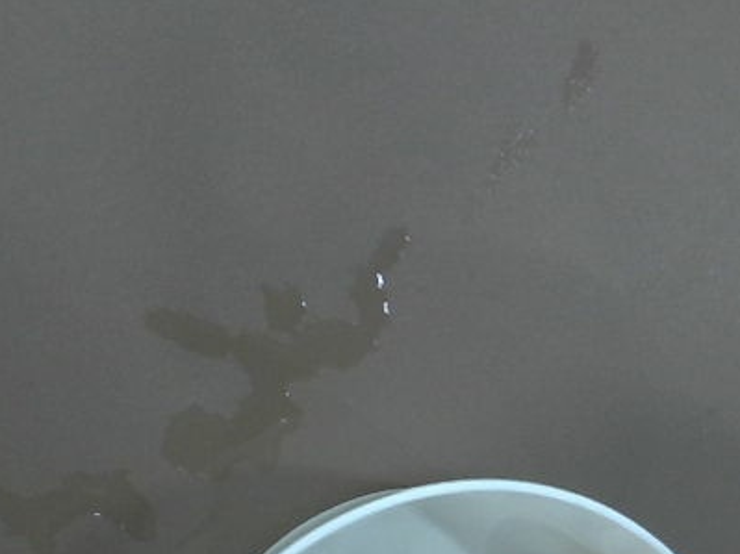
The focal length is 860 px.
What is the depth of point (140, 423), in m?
0.183
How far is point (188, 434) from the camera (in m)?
0.186
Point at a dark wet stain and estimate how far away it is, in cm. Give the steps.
Pixel: (36, 517)
Opposite edges: (0, 518), (152, 509)
Size in pixels = √((152 − 0)² + (518 − 509)²) = 152 px
Physical size ≈ 3.0 cm
Depth = focal length × physical size ÷ size in pixels = 860 × 3.0 ÷ 152 = 17.0 cm
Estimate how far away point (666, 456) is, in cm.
21.5
